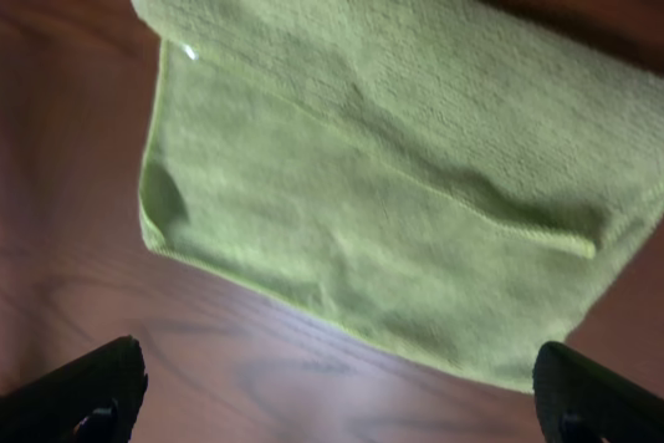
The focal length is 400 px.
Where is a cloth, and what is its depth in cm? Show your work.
Location: (417, 168)
Opposite edges: (161, 62), (628, 258)
Size in the image = sqrt((628 - 161)**2 + (258 - 62)**2) = 506 px
Physical size ~ 30.1 cm
Depth = focal length * physical size / size in the image = 400 * 30.1 / 506 = 23.8 cm
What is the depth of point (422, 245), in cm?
24.1
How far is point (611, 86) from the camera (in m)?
0.192
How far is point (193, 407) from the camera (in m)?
0.343
